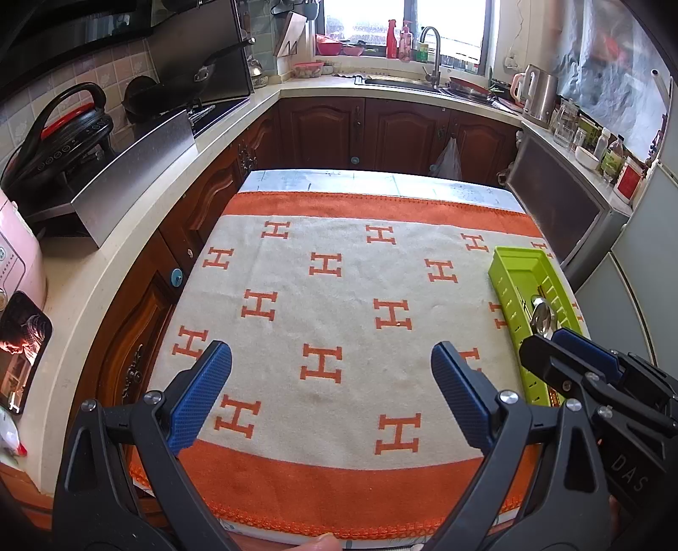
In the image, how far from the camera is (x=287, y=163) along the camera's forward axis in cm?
113.1

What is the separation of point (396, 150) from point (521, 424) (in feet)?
3.788

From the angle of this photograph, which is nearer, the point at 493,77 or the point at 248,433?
the point at 248,433

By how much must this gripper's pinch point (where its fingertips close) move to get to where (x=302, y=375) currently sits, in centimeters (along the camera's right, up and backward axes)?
(-3.3, -8.8, -14.3)

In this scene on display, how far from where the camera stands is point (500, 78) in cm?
100.5

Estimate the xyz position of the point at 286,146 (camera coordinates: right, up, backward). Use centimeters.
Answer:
(-20.3, 53.6, -106.3)

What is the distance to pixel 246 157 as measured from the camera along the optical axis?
2.341 ft

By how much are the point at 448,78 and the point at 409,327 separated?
1575mm

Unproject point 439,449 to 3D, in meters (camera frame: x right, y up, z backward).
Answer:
(0.114, -0.196, -0.209)

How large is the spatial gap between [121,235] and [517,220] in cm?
74.3

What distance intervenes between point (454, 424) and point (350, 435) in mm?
116

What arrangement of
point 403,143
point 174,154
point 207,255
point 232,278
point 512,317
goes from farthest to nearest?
1. point 403,143
2. point 174,154
3. point 207,255
4. point 232,278
5. point 512,317

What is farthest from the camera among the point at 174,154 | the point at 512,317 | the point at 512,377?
the point at 174,154

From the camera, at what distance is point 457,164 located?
1.005 m

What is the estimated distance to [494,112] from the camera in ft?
2.683

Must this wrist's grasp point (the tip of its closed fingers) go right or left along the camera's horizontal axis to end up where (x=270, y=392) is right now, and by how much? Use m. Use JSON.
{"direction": "left", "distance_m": 0.069}

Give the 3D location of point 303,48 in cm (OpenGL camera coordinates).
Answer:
(-15.2, 115.8, -102.4)

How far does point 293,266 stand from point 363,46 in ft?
4.871

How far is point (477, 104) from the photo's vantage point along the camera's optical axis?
0.846 metres

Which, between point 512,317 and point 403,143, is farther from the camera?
point 403,143

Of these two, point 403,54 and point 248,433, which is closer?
point 248,433

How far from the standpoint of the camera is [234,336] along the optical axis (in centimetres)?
30.4

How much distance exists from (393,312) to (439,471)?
210 mm

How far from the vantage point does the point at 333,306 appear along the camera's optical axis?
0.335 meters

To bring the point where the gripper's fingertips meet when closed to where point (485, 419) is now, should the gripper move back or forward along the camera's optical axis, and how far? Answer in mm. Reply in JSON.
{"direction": "back", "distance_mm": 70}

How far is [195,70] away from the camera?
1.629 ft

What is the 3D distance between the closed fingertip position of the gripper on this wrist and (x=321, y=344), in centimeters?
17.9
